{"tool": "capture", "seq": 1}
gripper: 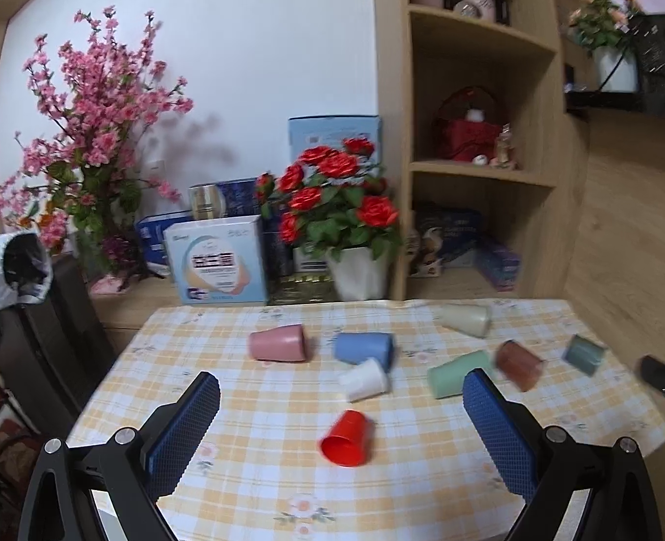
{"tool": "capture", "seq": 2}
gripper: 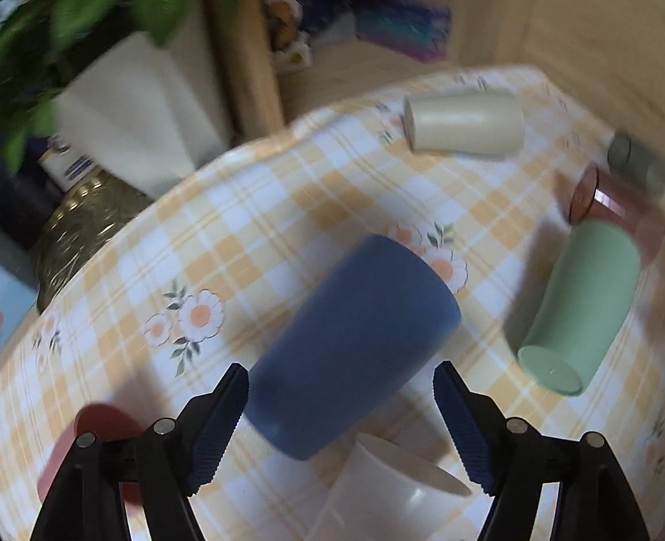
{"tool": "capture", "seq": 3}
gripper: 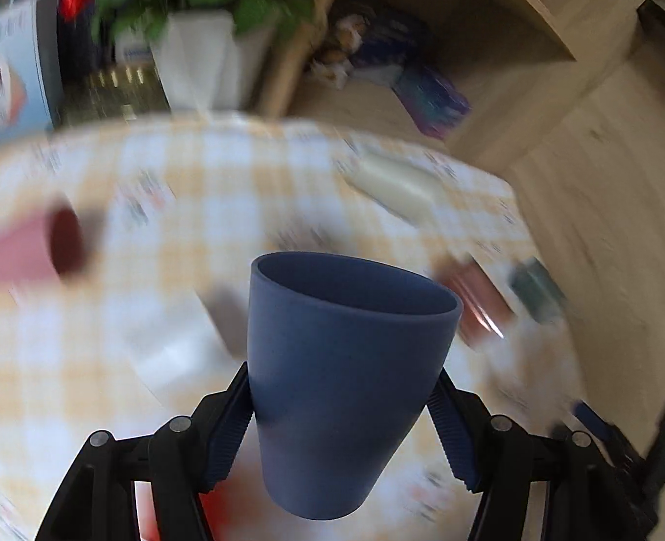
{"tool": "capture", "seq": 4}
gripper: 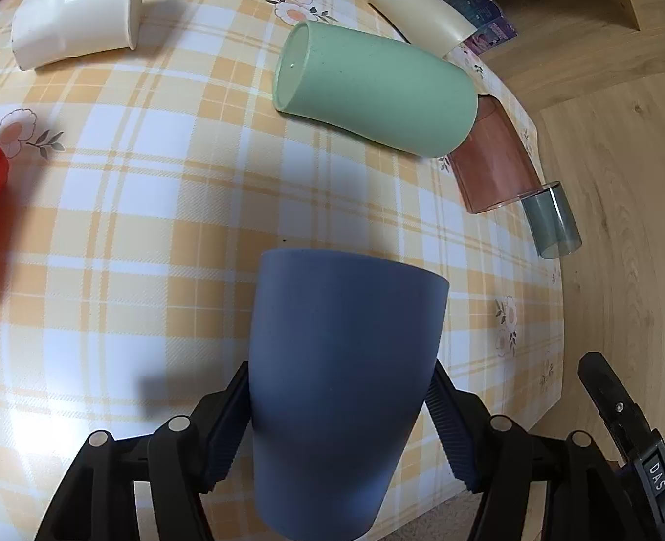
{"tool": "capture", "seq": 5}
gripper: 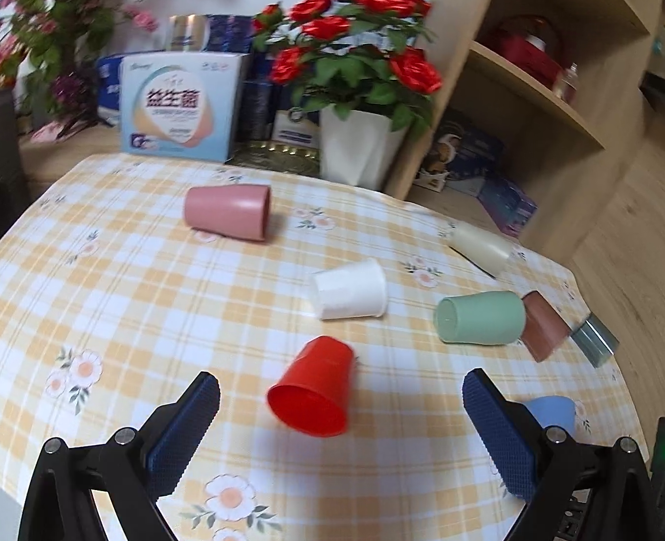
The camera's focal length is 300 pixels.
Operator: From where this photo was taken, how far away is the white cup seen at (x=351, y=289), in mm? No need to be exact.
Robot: Looks like 293 mm.
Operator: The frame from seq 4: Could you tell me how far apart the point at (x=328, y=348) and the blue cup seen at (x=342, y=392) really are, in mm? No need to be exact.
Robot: I get 13 mm.
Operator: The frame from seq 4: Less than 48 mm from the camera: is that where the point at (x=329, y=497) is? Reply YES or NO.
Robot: NO
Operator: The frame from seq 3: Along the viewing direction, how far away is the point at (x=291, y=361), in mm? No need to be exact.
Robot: Maybe 77 mm.
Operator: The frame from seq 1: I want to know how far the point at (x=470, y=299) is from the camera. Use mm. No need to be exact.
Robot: The camera is 762 mm from the point at (x=470, y=299).
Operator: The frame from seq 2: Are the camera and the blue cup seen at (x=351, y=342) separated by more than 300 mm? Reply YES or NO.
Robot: NO
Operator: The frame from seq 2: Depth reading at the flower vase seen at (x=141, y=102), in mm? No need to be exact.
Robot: It's 162 mm away.
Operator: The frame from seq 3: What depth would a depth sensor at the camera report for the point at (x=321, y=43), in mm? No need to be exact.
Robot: Estimated at 433 mm.
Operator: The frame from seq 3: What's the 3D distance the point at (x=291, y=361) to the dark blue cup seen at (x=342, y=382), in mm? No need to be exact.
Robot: Looks like 15 mm.
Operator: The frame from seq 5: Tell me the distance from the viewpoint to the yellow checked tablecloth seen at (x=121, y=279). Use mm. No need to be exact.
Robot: 278 mm or so.
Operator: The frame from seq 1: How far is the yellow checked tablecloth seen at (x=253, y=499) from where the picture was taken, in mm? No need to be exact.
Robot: Around 303 mm.
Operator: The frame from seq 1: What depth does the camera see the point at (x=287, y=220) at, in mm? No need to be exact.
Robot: Estimated at 669 mm.
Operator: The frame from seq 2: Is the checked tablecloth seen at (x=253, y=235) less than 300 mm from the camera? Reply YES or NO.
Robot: YES
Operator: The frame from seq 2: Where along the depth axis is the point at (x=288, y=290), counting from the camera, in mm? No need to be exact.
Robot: I'd say 201 mm.
